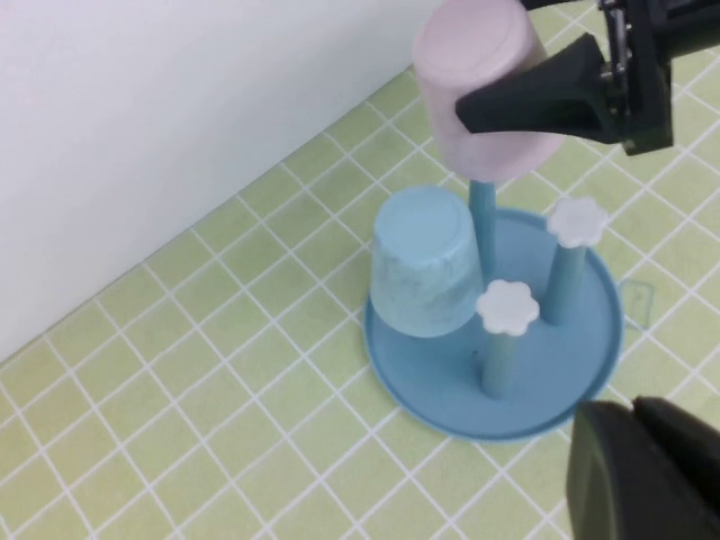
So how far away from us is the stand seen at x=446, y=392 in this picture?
0.533 meters.
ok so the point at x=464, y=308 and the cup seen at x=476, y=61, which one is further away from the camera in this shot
The point at x=464, y=308.
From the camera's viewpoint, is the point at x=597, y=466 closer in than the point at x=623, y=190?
Yep.
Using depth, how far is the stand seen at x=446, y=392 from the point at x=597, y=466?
0.440 meters.
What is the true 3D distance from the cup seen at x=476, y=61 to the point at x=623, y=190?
0.330 meters.
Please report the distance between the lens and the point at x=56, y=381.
0.602 meters.
